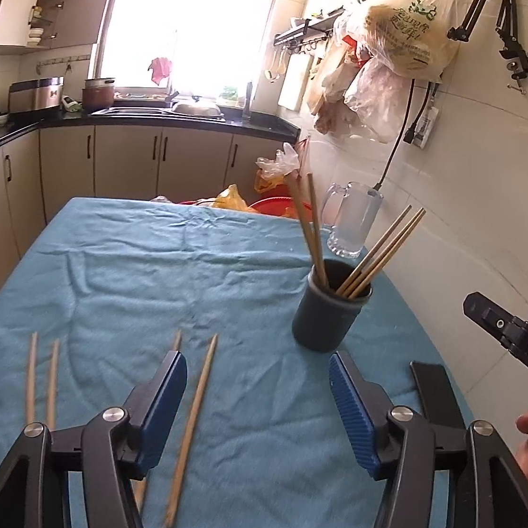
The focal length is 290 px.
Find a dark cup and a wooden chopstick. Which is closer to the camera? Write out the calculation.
Dark cup: pixel (322, 321), depth ≈ 34.6 cm
Wooden chopstick: pixel (178, 482), depth ≈ 20.3 cm
Depths: 20.3 < 34.6
Closer: wooden chopstick
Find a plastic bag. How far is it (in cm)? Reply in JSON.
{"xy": [378, 94], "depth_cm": 63.6}
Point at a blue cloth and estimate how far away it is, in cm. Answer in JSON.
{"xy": [278, 501], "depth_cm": 20.8}
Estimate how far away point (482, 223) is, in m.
0.447
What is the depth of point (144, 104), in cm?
154.4
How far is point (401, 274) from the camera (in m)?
0.689
